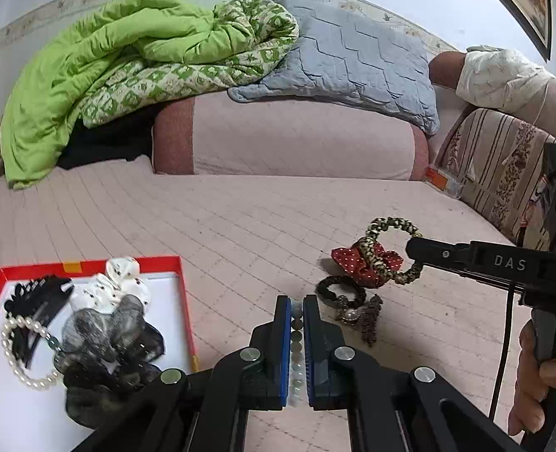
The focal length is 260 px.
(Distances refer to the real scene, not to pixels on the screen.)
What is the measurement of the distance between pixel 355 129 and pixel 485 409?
0.659 m

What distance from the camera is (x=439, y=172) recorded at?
695 millimetres

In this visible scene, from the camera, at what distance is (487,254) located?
0.109 m

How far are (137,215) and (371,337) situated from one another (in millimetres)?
373

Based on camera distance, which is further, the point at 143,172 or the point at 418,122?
the point at 418,122

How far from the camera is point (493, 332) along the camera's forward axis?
241 millimetres

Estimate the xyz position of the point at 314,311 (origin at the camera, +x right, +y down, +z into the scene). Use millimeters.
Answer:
(15, 36, 104)

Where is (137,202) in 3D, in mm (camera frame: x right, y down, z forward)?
(-247, -43, 402)

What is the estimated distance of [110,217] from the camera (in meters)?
0.350

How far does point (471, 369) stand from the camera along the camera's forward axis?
0.196 metres

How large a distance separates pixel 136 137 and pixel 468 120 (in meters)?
0.977

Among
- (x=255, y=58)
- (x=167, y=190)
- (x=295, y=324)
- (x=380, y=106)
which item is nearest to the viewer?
(x=295, y=324)

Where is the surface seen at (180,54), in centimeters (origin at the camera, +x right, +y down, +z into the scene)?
(-23.0, -39.2, 46.2)

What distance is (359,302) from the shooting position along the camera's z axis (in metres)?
0.277

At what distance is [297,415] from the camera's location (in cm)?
16.4

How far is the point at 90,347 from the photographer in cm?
12.8

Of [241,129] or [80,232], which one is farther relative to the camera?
[241,129]

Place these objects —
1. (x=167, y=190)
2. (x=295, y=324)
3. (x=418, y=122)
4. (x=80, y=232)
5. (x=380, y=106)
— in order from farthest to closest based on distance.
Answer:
(x=418, y=122), (x=380, y=106), (x=167, y=190), (x=80, y=232), (x=295, y=324)

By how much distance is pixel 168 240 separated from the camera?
0.330 metres

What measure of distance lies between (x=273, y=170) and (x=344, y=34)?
0.464 metres

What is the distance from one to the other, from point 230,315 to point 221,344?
0.119 feet

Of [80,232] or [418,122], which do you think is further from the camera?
[418,122]

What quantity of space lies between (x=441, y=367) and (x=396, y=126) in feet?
2.228
